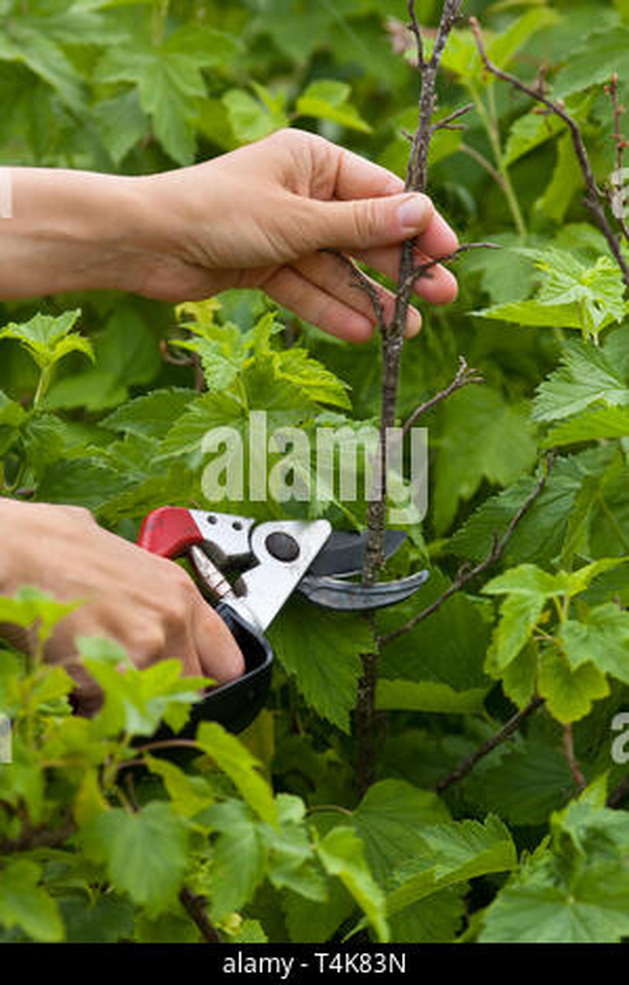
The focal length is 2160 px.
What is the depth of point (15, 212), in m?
1.166
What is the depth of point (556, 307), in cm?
111.3
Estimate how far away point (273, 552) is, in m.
1.071
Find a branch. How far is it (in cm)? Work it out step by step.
Position in the image: (479, 566)
Endpoints: (382, 646), (554, 453)
Span in the image = √((554 − 382)² + (646 − 453)²) = 259 px
Actual span ≈ 14.1 cm
Depth = focal length × actual span ÷ span in the image = 2160 × 14.1 ÷ 259 = 117.6 cm
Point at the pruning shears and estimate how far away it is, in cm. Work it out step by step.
Position in the image: (265, 585)
Endpoints: (141, 545), (426, 573)
Span in the image = √((426 − 141)² + (573 − 545)²) = 286 px
Actual span ≈ 14.2 cm
Depth = focal length × actual span ÷ span in the image = 2160 × 14.2 ÷ 286 = 107.2 cm
